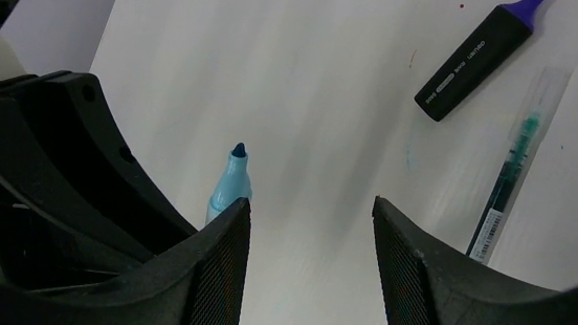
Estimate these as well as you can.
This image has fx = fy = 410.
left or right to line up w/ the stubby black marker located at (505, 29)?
right

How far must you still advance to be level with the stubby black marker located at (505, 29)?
about 12.2 cm

